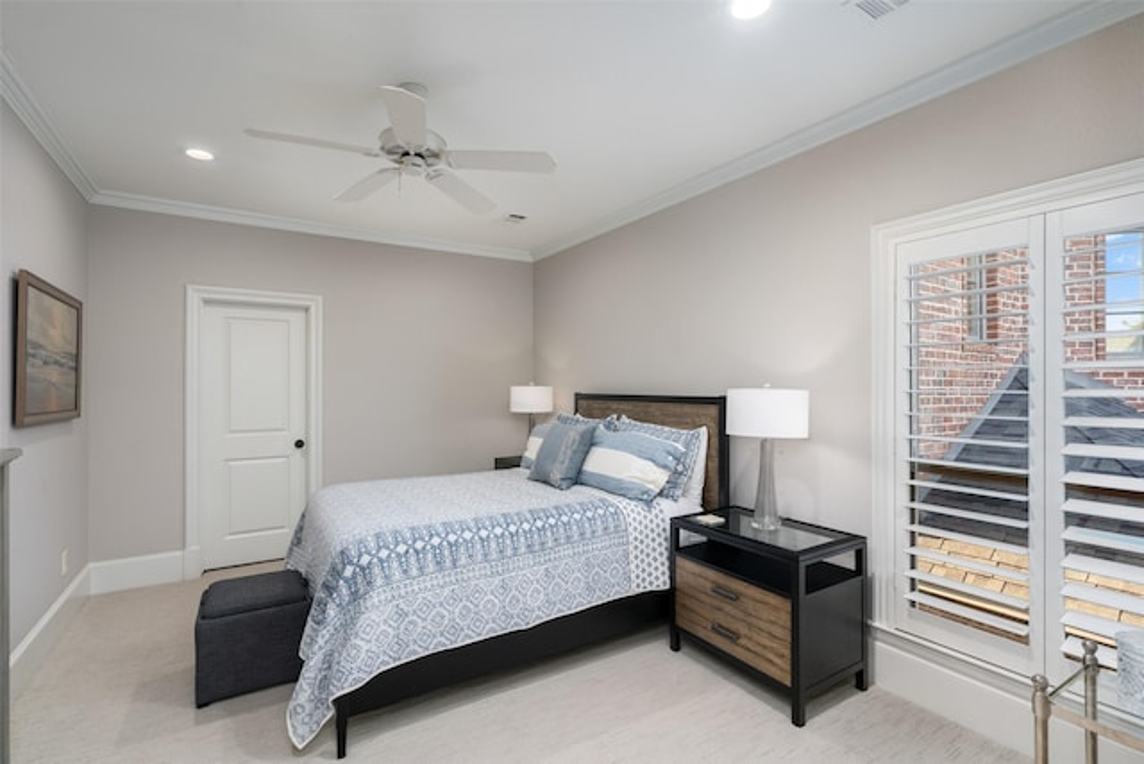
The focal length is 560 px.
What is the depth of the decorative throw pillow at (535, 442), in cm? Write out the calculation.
Edges: (547, 421), (523, 469)
Actual size ≈ 39.5 cm
Size in the image = sqrt((547 - 523)^2 + (469 - 421)^2) = 54 px
Distance from the camera = focal length * actual size / size in the image = 560 * 39.5 / 54 = 409.6 cm
